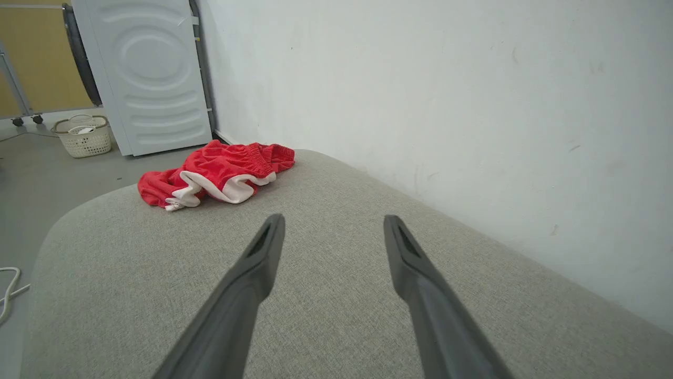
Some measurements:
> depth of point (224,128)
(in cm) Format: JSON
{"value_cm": 158.0}
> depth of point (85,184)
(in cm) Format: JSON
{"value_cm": 122.5}
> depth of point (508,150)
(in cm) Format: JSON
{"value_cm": 41.8}
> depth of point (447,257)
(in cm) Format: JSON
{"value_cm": 30.5}
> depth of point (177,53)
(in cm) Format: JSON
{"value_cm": 133.0}
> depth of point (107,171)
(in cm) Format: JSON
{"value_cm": 134.1}
